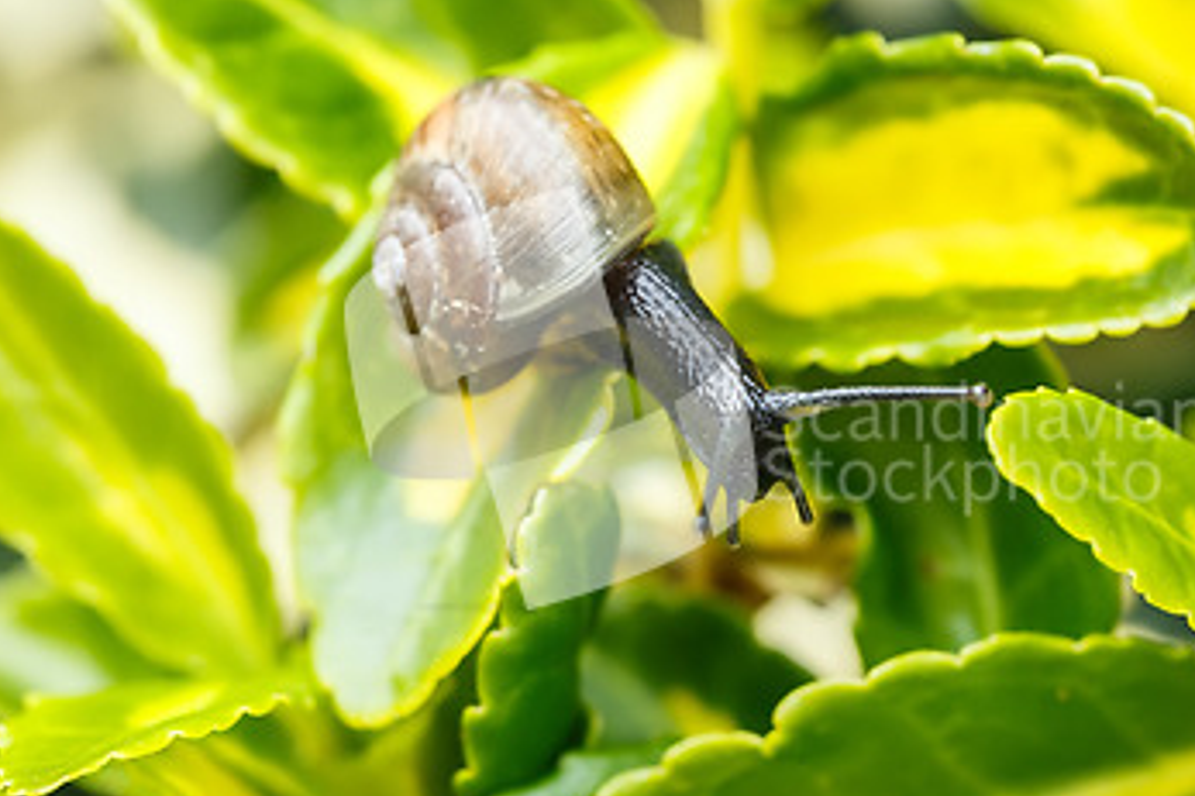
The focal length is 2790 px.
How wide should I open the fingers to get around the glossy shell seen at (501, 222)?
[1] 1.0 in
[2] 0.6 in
2

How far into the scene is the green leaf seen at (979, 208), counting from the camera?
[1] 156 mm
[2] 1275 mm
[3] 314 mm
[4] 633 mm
1

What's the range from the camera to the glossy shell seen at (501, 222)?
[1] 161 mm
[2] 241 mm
1

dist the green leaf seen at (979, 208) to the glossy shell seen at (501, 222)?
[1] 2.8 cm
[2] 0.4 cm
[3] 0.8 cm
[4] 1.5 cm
1

